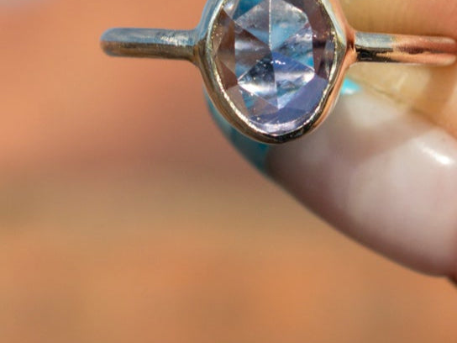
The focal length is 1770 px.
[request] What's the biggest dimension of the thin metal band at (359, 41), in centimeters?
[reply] Maybe 2.0 centimetres.
